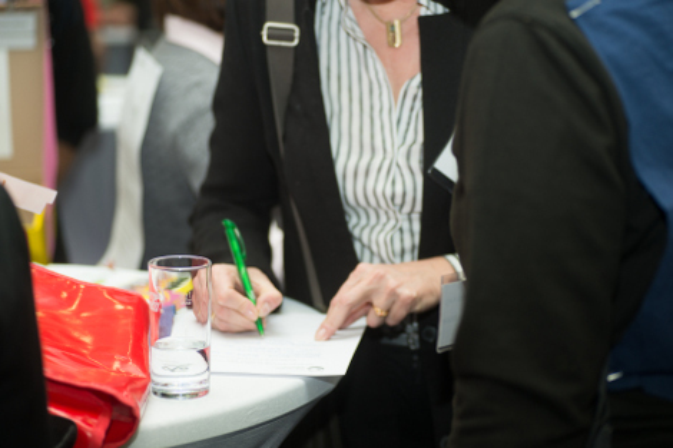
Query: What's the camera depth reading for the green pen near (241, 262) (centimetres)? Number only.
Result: 126.1
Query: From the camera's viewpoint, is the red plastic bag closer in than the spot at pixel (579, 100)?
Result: No.
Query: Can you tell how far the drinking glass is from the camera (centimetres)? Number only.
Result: 107.2
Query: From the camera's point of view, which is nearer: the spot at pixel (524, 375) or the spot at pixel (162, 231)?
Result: spot at pixel (524, 375)
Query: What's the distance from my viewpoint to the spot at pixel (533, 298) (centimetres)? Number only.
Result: 83.7
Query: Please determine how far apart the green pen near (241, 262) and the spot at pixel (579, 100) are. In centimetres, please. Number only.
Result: 53.5
